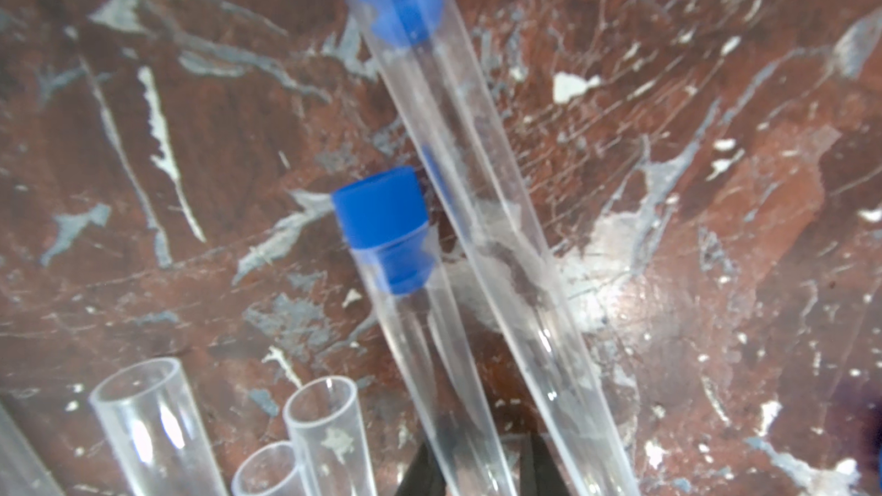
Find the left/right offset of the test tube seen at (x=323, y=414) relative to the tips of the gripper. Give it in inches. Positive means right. -1.5
